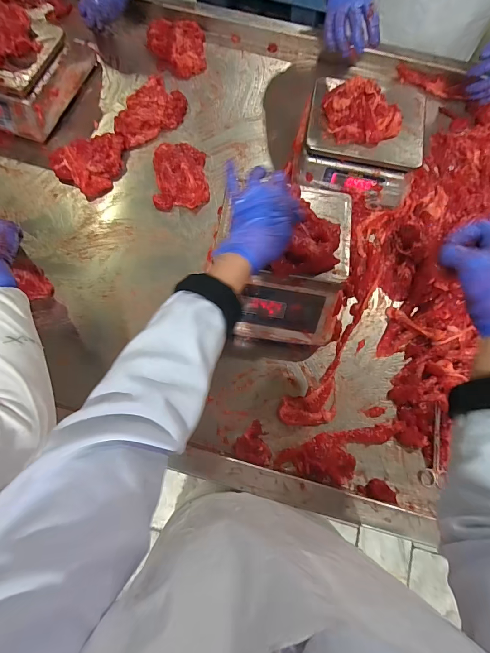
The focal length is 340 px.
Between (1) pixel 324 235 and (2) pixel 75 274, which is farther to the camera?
(2) pixel 75 274

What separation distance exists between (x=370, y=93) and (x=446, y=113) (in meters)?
0.337

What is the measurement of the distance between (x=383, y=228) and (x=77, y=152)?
2.154 feet

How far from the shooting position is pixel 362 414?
58.7cm

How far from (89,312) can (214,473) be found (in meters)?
0.359

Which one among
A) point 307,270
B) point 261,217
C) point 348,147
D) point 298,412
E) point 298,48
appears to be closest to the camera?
point 261,217

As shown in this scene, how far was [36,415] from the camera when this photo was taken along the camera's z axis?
1.181ft

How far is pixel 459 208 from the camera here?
69.0 cm

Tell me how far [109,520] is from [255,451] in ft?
1.205

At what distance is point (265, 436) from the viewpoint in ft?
1.847

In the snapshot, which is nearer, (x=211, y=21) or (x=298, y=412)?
(x=298, y=412)

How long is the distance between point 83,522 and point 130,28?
1.123m

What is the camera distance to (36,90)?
2.268 ft

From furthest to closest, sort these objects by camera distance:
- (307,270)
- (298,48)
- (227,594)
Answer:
1. (298,48)
2. (307,270)
3. (227,594)

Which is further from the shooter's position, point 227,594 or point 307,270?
point 307,270

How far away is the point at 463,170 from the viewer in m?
0.753

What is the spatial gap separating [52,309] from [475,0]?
1.086 meters

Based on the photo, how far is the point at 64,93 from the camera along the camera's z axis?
2.437 feet

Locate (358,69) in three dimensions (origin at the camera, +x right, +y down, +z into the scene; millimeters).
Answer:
(286, -643, 854)

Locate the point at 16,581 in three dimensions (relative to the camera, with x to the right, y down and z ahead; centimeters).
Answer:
(-11.2, 12.5, 16.7)

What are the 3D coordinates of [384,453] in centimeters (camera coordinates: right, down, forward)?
(23.3, 21.3, 57.0)

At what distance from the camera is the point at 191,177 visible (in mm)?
691

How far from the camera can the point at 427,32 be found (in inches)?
30.89
